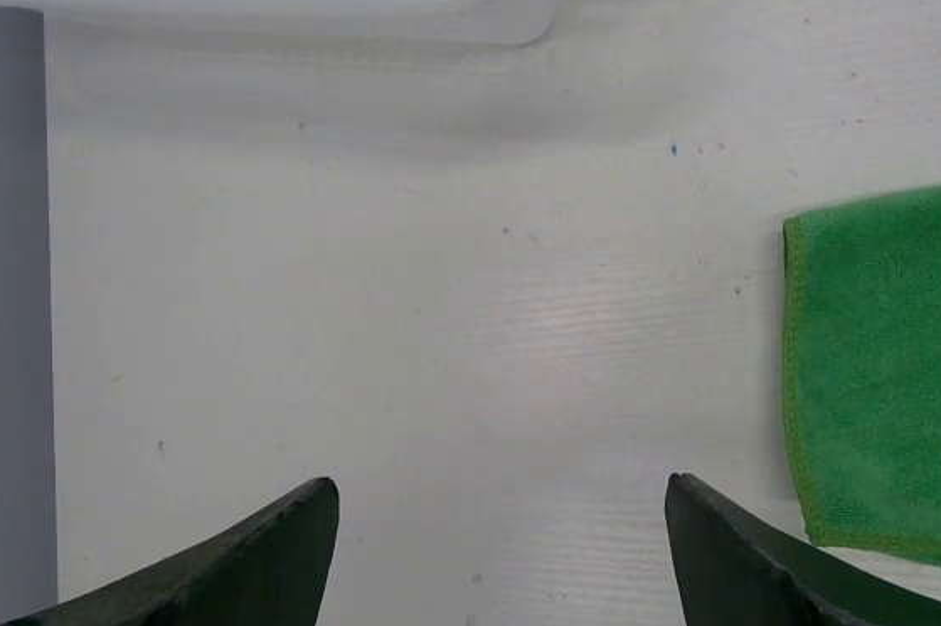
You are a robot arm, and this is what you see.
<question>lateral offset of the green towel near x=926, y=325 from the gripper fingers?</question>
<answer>143 millimeters right</answer>
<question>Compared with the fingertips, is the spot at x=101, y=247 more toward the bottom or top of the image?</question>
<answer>top</answer>
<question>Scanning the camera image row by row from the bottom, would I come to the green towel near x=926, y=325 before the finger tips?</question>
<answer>no</answer>
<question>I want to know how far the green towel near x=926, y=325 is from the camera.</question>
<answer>roughly 226 millimeters</answer>
